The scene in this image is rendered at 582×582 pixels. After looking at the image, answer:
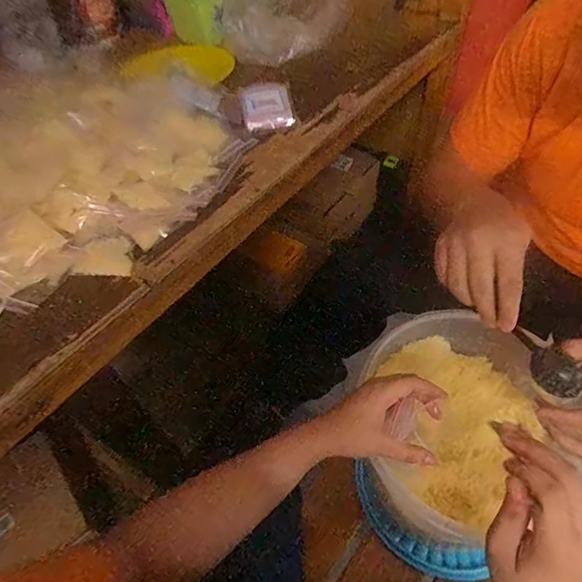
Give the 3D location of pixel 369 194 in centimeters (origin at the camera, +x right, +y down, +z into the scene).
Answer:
(22.1, -27.1, 117.4)

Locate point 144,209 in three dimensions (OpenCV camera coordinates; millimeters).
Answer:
(-182, -102, 528)

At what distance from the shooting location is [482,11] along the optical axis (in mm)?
1582

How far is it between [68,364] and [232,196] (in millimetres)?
285

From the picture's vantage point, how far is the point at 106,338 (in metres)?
0.47

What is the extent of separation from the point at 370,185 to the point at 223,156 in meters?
0.64

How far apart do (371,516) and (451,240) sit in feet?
1.46

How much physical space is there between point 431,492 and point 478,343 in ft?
0.69

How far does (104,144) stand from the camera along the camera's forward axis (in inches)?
22.33

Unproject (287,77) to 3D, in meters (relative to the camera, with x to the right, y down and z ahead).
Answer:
(-0.006, -0.404, 0.790)

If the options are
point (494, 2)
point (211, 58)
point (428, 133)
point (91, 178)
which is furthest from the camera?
point (494, 2)

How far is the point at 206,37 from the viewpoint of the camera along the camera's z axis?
3.056 feet

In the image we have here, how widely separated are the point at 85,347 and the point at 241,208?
0.26 metres

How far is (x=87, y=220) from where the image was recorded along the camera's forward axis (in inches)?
20.23

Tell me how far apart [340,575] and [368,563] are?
0.04 meters

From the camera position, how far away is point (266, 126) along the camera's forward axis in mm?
655

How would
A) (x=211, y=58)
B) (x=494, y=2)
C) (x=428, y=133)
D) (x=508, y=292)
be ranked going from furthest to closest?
(x=494, y=2) > (x=428, y=133) > (x=211, y=58) > (x=508, y=292)

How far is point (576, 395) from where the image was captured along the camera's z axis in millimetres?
379

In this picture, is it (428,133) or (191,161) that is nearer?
(191,161)

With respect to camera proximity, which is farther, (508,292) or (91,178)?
(91,178)

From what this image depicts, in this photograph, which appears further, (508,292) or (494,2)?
(494,2)

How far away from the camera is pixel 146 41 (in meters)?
0.99

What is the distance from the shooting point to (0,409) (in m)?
0.41
